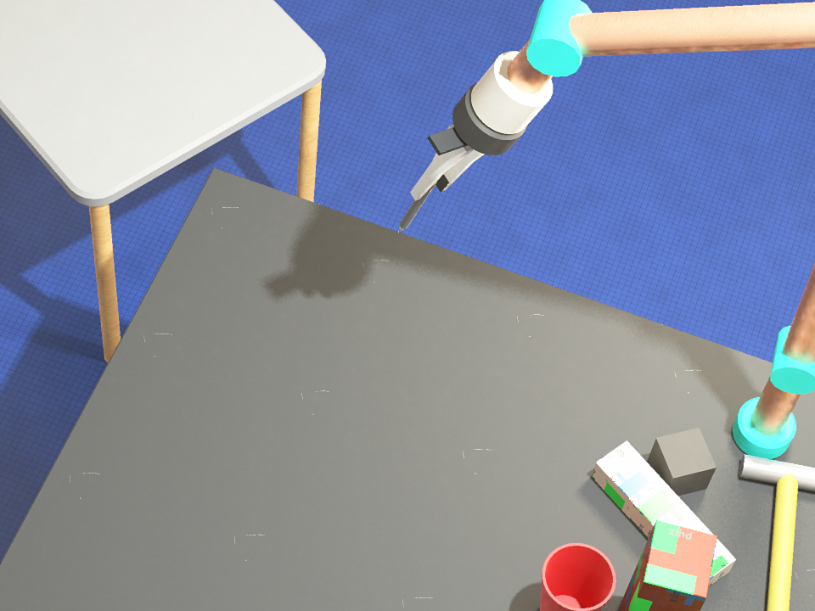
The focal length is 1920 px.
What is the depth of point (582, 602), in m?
2.150
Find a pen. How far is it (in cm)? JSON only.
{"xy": [413, 210], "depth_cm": 209.6}
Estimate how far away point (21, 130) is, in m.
2.713
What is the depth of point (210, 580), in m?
2.138
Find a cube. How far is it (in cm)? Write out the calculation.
Position in the image: (682, 461)
Edges: (674, 434), (689, 492)
Span in the image = √((689 − 674)² + (492 − 434)²) = 60 px
True span ≈ 7.1 cm
Depth = focal length × true span / span in the image = 1920 × 7.1 / 60 = 227.2 cm
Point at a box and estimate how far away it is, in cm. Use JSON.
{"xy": [651, 500], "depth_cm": 219.6}
